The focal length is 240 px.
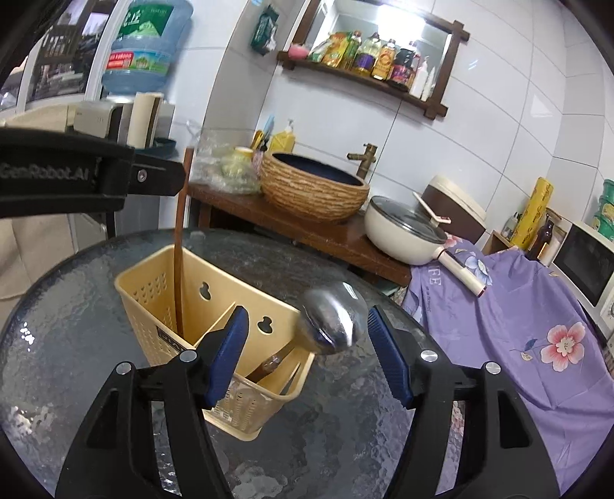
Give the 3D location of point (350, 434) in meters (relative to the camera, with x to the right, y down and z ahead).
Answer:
(0.054, 0.230, 0.218)

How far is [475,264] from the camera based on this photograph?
58.4 centimetres

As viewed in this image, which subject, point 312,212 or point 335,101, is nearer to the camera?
point 312,212

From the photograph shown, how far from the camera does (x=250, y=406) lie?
124 millimetres

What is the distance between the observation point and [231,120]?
811 millimetres

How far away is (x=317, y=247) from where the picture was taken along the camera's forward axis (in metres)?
0.67

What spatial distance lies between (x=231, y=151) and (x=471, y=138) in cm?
103.5

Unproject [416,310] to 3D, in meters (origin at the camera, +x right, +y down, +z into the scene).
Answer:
(0.325, 0.185, 0.623)

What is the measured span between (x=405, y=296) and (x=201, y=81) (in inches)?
38.15

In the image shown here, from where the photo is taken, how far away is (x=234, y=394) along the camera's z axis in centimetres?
12.2

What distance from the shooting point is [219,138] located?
0.73 metres

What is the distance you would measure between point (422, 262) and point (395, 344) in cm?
65.4

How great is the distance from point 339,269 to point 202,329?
0.39 metres

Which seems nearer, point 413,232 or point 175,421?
point 175,421

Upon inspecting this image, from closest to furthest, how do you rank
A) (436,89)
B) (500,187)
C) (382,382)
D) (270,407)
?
(270,407) < (382,382) < (436,89) < (500,187)

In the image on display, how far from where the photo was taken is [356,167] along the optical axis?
999 mm

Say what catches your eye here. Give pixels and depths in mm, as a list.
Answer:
- yellow plastic utensil holder (153, 303): 172 mm
- brown chopstick (179, 246): 176 mm
- metal spoon (332, 321): 134 mm

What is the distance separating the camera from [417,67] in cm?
66.8
